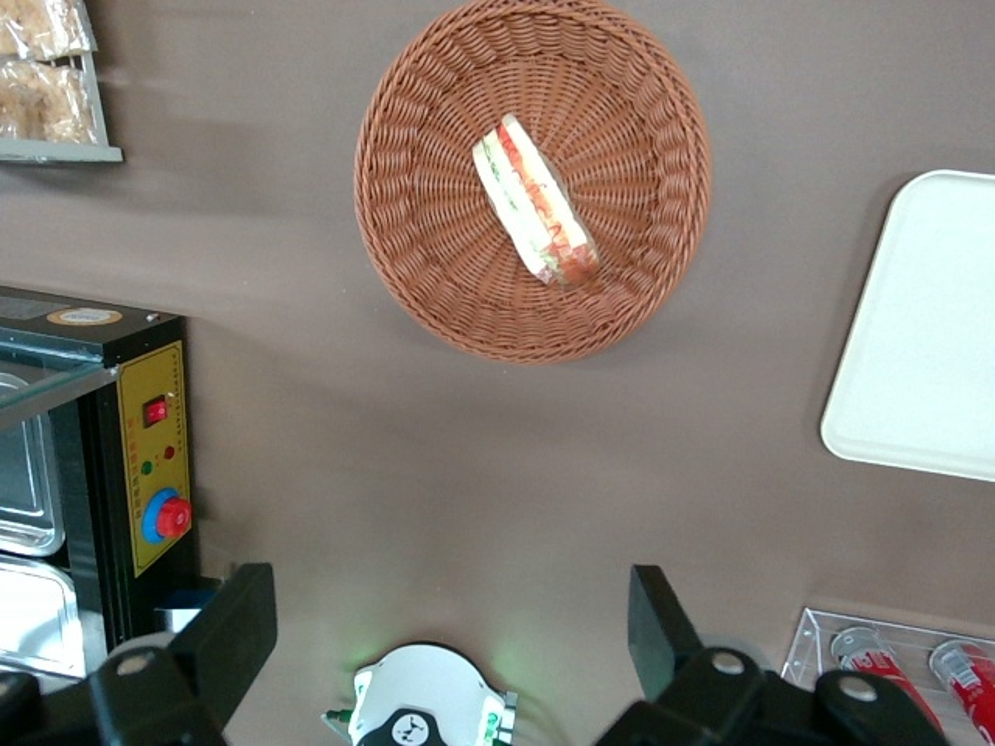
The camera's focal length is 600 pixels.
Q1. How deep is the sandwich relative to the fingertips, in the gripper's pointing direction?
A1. Around 13 in to go.

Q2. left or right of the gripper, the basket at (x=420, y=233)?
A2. I'm going with left.

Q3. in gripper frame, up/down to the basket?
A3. 5 in up in the wrist view.

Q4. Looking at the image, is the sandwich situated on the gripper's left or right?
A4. right

